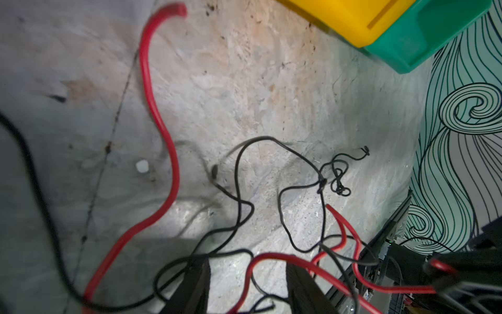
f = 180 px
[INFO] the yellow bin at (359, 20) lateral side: Right
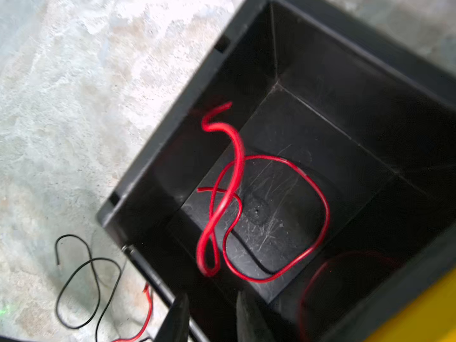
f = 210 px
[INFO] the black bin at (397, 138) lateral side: Right
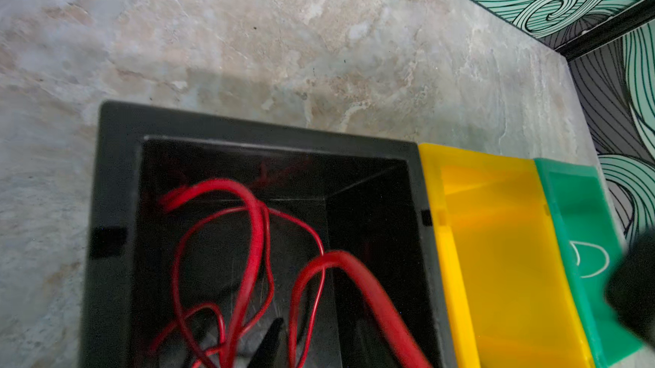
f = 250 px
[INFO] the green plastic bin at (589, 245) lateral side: Right
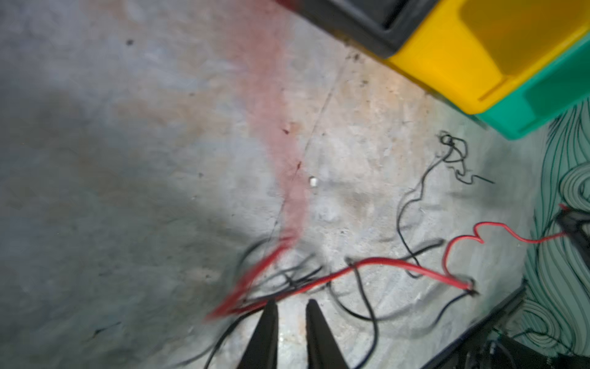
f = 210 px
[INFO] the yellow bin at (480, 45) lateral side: Right
